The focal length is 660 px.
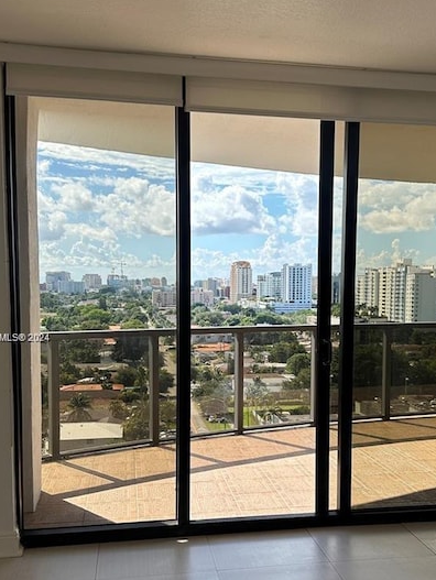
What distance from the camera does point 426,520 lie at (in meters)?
3.69

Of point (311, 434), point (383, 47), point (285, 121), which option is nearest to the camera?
point (383, 47)

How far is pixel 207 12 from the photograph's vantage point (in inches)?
109

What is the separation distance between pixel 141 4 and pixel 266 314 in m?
1.81

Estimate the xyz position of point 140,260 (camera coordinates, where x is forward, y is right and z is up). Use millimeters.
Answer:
(3546, -410, 154)

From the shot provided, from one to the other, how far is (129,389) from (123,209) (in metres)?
0.96

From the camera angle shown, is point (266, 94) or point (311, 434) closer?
point (266, 94)

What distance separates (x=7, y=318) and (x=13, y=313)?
7 centimetres

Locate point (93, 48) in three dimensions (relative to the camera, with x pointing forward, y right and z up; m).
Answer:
(3.25, -0.59, 1.14)

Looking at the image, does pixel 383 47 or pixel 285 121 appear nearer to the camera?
pixel 383 47

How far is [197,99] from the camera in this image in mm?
3410

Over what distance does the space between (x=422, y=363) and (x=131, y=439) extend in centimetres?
173

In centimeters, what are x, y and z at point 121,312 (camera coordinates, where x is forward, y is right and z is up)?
(355, -51, -12)

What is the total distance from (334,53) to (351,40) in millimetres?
186

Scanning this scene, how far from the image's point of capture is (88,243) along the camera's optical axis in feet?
11.5

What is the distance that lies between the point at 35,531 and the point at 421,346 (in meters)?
2.36

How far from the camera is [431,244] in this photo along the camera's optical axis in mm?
3736

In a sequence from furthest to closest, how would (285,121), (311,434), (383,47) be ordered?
(311,434), (285,121), (383,47)

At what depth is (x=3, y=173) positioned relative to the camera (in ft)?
10.9

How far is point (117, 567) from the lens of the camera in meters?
3.13

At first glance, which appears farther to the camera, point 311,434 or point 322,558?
point 311,434

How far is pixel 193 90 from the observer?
3.41 m

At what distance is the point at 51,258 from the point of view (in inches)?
138
